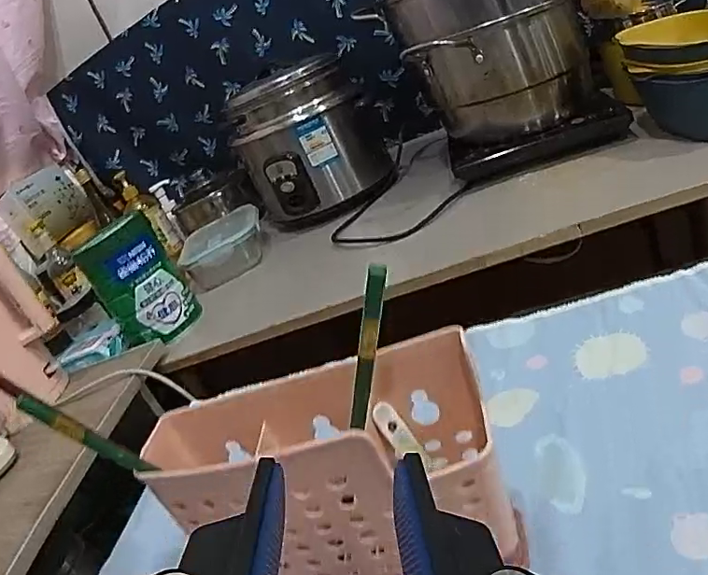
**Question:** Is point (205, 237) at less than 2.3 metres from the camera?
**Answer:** yes

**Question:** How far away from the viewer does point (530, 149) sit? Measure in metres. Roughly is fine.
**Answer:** 0.78

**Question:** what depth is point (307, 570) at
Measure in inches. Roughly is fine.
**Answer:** 12

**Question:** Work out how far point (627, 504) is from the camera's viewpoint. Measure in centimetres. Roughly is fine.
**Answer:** 31

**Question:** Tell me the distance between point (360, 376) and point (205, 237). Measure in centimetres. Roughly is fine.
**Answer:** 78

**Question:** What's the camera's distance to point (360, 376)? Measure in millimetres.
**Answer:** 243

